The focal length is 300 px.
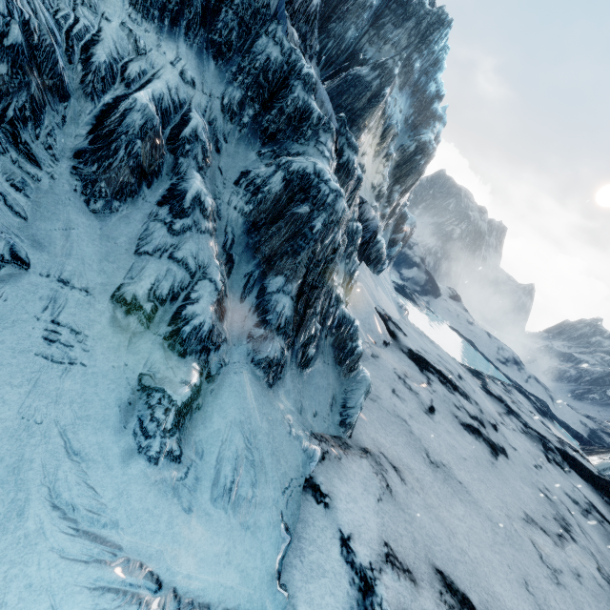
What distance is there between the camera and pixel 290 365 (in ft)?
14.7

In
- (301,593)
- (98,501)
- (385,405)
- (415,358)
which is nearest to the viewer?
(98,501)

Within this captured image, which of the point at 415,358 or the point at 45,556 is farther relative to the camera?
the point at 415,358

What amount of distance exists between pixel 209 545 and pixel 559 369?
81.6 meters

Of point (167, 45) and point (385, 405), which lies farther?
point (385, 405)

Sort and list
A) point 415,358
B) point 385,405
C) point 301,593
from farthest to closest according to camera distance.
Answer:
1. point 415,358
2. point 385,405
3. point 301,593

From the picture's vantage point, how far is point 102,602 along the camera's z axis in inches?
66.8

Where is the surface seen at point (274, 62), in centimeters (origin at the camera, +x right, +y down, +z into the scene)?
(-44, -357, 448)

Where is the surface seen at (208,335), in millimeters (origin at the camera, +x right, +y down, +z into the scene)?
(-940, 301, 2963)

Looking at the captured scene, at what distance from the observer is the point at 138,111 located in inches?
112

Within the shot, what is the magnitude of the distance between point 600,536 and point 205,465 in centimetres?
1536

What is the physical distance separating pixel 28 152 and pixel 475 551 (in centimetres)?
808

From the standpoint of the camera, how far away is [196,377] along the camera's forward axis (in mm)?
2820

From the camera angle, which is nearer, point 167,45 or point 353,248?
point 167,45

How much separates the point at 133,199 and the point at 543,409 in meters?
36.6

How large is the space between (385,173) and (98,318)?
1911 cm

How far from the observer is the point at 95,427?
7.07 ft

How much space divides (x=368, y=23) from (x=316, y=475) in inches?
873

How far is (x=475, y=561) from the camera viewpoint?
5105 mm

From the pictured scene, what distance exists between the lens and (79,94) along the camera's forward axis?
272 centimetres

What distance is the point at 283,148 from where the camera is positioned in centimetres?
457

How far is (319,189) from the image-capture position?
13.7 feet

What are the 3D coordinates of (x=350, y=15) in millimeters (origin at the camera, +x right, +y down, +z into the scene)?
(2358, -15064, 15883)
